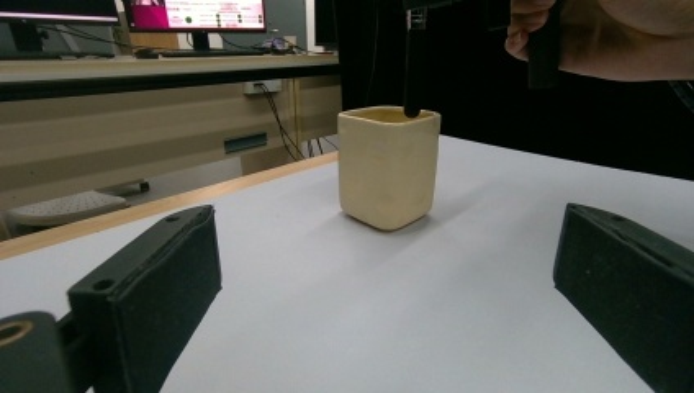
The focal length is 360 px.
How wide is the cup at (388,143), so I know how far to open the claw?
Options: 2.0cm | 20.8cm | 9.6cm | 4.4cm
9.6cm
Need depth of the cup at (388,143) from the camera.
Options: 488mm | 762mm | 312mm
312mm
